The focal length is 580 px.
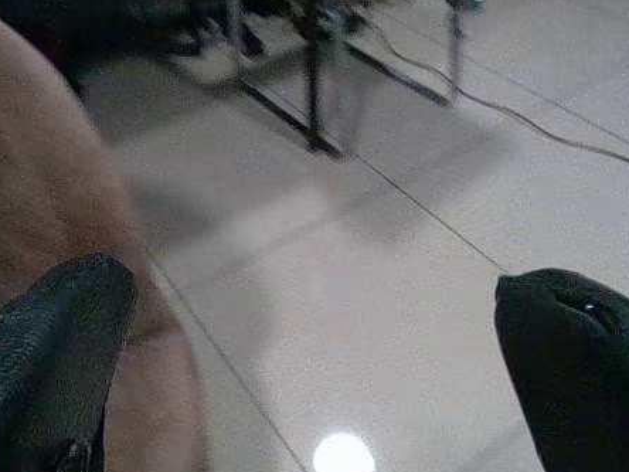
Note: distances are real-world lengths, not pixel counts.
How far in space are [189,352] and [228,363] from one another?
1.191ft

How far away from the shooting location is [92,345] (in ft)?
0.254

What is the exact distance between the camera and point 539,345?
0.291ft

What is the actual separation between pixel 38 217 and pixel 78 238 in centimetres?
3.8

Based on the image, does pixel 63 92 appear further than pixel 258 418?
No

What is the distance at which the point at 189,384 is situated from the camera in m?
0.630

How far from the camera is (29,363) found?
0.205 ft

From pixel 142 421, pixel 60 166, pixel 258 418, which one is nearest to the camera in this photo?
pixel 60 166

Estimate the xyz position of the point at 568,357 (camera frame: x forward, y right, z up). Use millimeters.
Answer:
(81, 34, -17)

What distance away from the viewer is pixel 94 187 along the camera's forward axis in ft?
1.632

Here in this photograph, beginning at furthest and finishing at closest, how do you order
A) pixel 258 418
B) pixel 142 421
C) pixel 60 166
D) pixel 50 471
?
1. pixel 258 418
2. pixel 142 421
3. pixel 60 166
4. pixel 50 471

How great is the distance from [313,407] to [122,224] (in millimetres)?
576

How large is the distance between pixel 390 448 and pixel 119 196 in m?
0.627

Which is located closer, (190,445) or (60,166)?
(60,166)

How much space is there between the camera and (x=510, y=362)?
0.326 ft

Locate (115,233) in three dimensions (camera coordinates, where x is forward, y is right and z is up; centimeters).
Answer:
(49.7, -17.5, 0.2)

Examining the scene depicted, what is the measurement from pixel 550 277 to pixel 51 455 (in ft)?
0.245

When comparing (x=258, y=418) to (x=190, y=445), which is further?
(x=258, y=418)

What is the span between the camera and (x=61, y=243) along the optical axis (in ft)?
1.583

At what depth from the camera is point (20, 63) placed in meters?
0.511

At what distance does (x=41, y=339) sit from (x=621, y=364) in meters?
0.069

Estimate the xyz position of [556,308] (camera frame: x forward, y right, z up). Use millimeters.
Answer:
(85, 34, -10)

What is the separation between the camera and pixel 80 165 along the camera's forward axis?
49.7 centimetres
